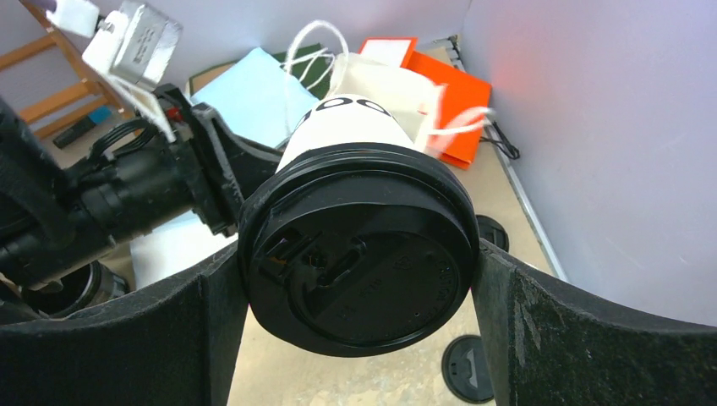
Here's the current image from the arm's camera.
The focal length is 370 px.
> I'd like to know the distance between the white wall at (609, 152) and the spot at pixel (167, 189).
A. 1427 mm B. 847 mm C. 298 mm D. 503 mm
D
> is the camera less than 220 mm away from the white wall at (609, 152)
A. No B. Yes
A
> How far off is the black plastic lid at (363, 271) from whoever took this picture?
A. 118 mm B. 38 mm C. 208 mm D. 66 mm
A
